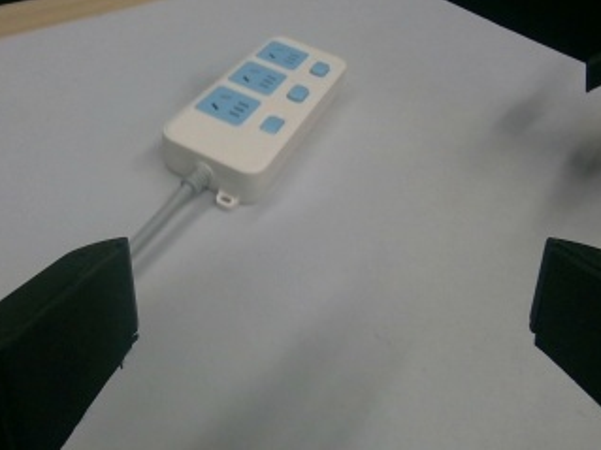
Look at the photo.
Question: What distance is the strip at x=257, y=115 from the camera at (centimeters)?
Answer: 27.0 cm

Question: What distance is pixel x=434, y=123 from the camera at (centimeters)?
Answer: 35.3 cm

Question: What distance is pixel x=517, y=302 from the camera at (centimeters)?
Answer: 24.9 cm

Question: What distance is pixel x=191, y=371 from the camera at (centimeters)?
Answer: 19.0 cm

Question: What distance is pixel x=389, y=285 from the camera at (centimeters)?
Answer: 24.0 cm

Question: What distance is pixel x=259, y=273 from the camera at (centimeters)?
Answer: 23.0 cm

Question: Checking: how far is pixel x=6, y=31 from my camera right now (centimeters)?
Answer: 33.5 cm

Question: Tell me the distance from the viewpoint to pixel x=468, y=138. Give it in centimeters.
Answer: 34.8 cm

